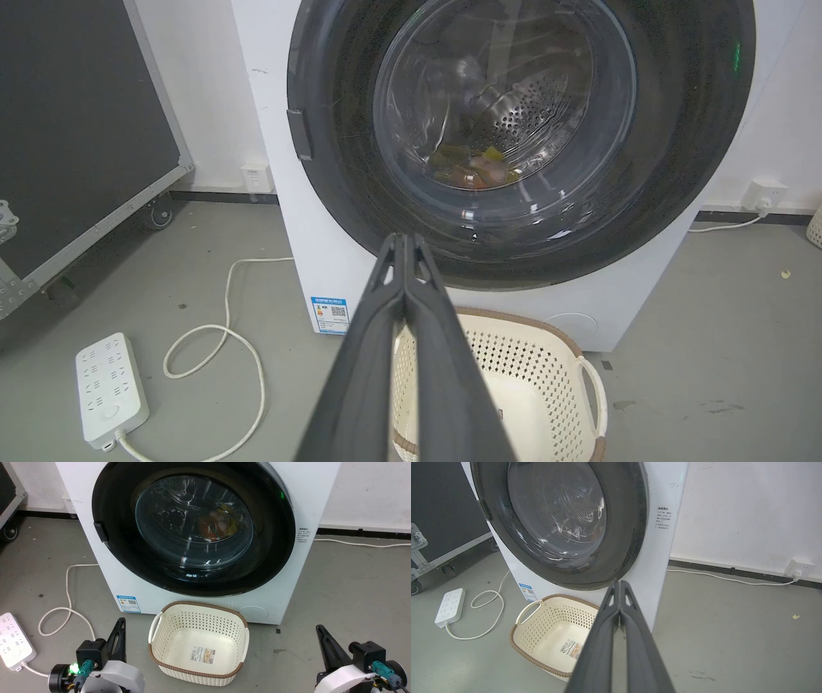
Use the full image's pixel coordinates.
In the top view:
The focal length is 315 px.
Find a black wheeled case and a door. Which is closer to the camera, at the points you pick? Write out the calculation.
Black wheeled case: pixel (77, 129), depth ≈ 71.5 cm
Door: pixel (334, 167), depth ≈ 40.8 cm
Comparison: 40.8 < 71.5
Closer to the camera: door
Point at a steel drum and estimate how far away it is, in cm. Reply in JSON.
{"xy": [520, 116], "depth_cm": 41.3}
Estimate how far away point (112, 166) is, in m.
0.813
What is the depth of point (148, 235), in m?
1.031
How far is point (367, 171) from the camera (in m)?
0.419
